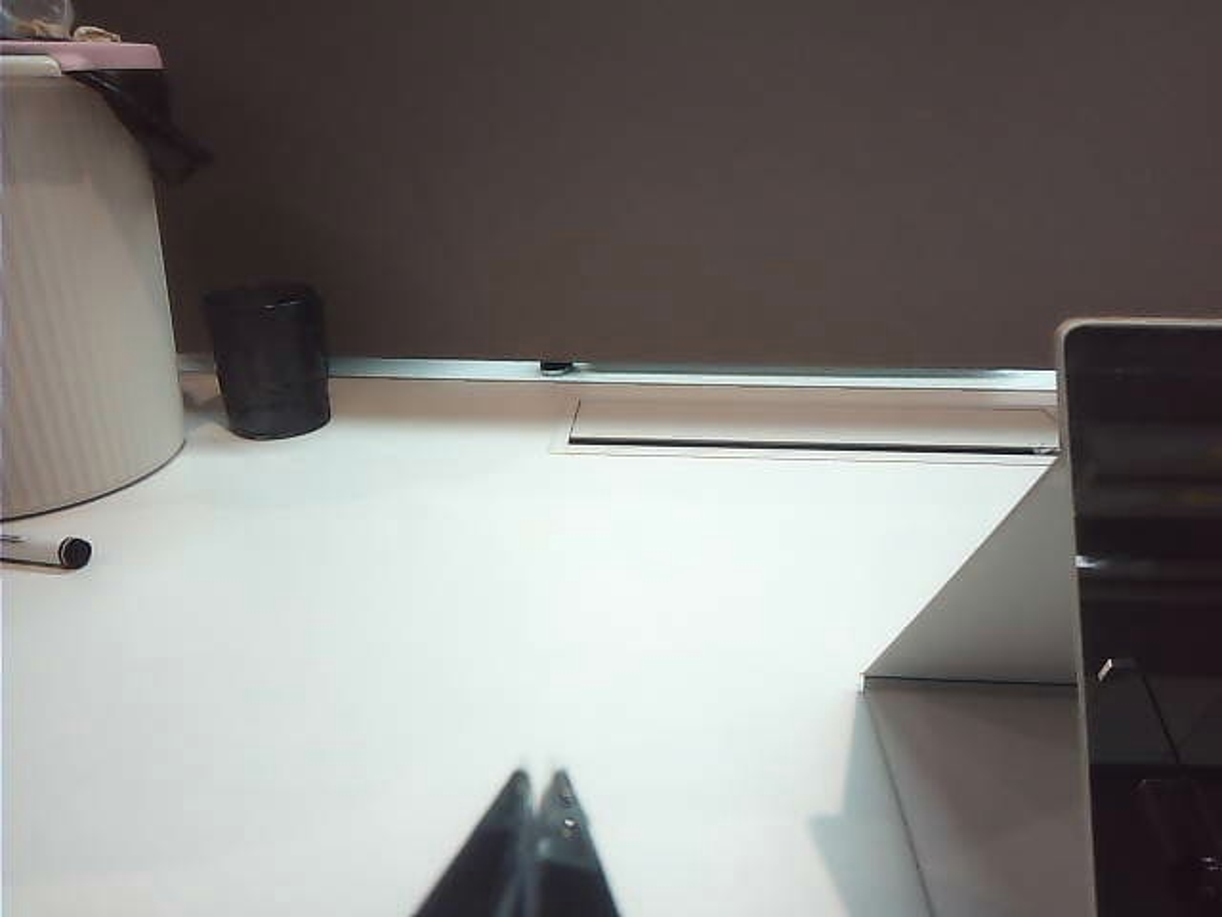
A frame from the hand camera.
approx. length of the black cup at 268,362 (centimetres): 11.1
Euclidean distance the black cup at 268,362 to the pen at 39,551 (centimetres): 20.3
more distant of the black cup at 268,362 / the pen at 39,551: black cup
